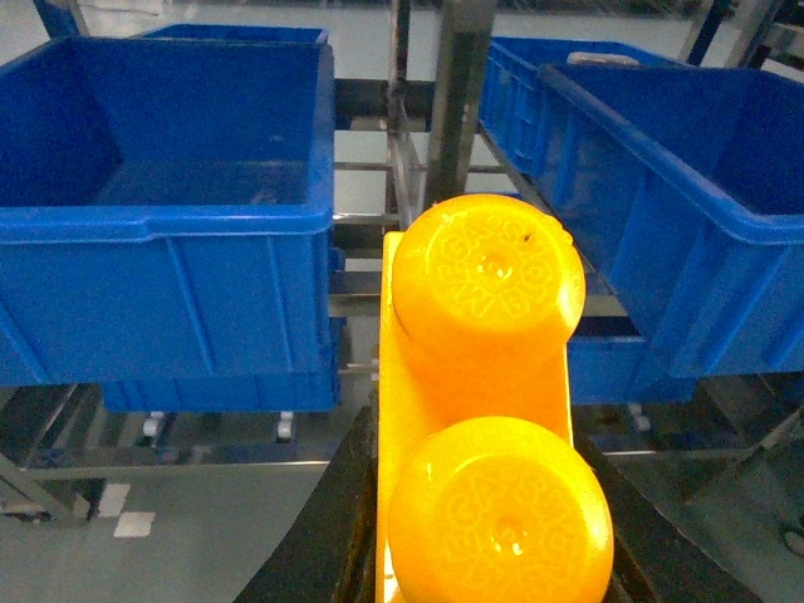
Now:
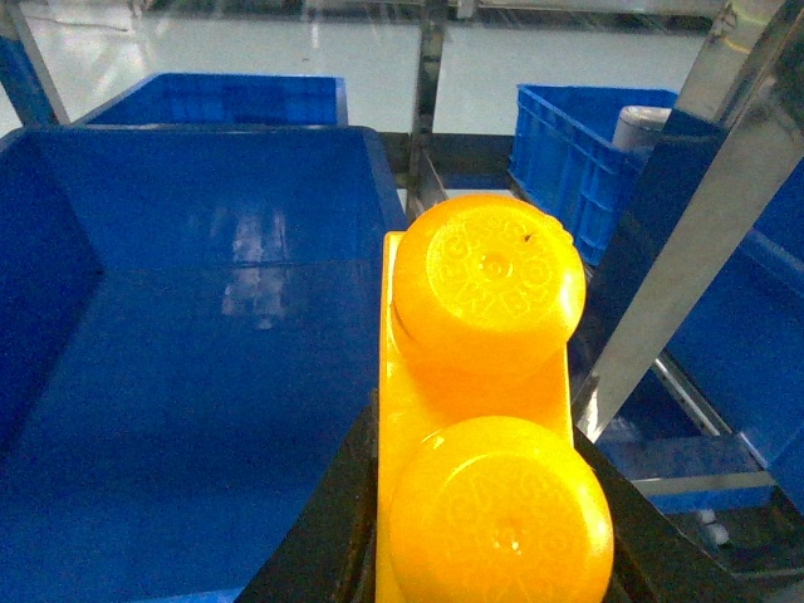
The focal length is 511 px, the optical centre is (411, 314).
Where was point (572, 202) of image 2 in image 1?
[511, 126]
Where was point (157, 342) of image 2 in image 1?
[160, 203]
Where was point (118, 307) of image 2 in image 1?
[132, 182]
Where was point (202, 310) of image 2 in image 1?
[196, 187]
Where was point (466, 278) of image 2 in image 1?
moved
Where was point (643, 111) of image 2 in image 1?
[586, 55]
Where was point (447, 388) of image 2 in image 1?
moved
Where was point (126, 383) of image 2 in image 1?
hidden
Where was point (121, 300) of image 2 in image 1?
[135, 179]
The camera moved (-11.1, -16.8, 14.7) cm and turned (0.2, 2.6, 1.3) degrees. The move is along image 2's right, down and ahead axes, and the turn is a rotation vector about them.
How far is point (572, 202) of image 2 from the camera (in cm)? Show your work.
In image 1: (511, 126)
Lens distortion: small
Without the rotation = (511, 126) rotated by (-0.2, -2.6, -1.3) degrees = (483, 128)
Parallax in x = 483 − 572 = -89 px
Pixels from centre = 483 − 411 = 72 px
Depth = (focal length × move right − pixels from centre × move ahead) ÷ parallax = (511 × (-11.1) − 72 × 14.7) ÷ (-89) = (-5672.1 − 1058.4) ÷ (-89) = -6730.5 ÷ (-89) = 75.6 cm
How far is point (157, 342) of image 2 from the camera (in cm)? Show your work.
In image 1: (160, 203)
Lens distortion: small
Without the rotation = (160, 203) rotated by (-0.2, -2.6, -1.3) degrees = (128, 208)
Parallax in y = 208 − 342 = -134 px
Pixels from centre = 208 − 314 = -106 px
Depth = (focal length × move down − pixels from centre × move ahead) ÷ parallax = (511 × (-16.8) − (-106) × 14.7) ÷ (-134) = (-8584.8 − (-1558.2)) ÷ (-134) = -7026.6 ÷ (-134) = 52.4 cm
